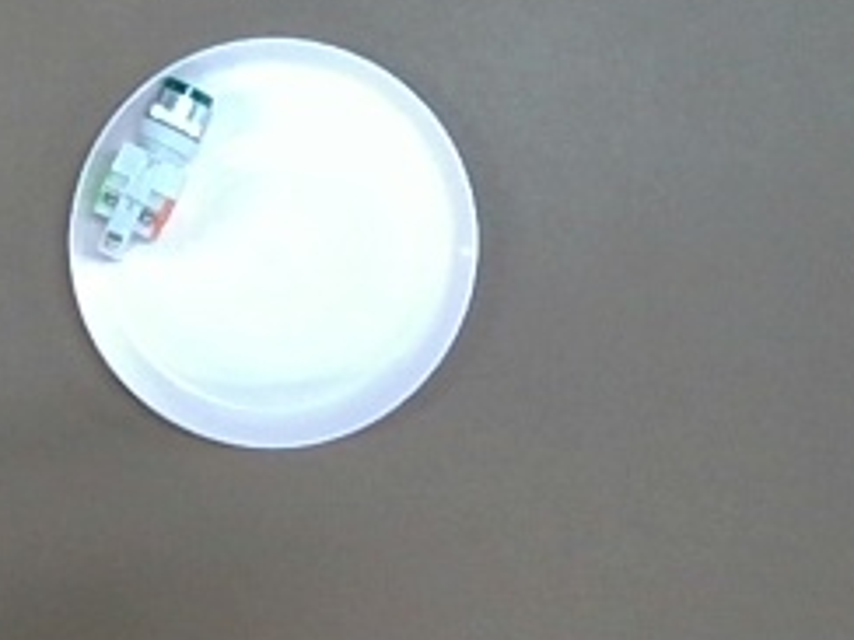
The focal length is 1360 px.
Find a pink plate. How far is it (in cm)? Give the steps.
Location: (292, 271)
Endpoints: (68, 244), (477, 244)
Apparent size = 477 - 68 = 409 px
Actual size ≈ 18.6 cm
Distance from the camera = focal length · actual size / apparent size = 1360 · 18.6 / 409 = 61.8 cm
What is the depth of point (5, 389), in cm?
63.9
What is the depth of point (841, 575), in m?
0.644
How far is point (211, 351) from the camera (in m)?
0.630
